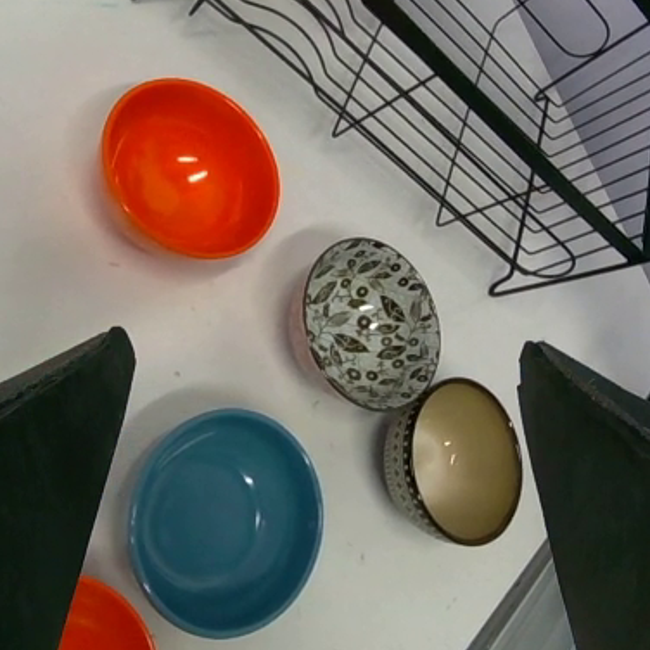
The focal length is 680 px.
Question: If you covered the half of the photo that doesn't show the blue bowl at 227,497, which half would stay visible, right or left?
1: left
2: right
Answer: 1

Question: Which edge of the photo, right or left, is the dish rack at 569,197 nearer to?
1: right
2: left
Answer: 1

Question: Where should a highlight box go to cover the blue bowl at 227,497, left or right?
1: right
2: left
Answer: 2

